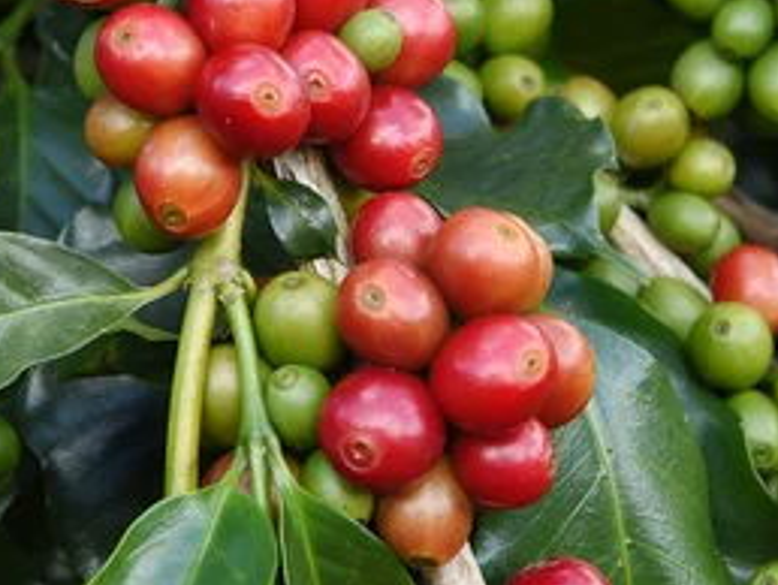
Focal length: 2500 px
The leaf stem at column 197, row 348 from the red coffee cherry at column 381, row 429, distance? A rough figure will do. Don't use digits.

three centimetres

Tell me how long the leaf stem at column 197, row 348 is, end to end. A rough figure will do. Don't use digits.

four centimetres

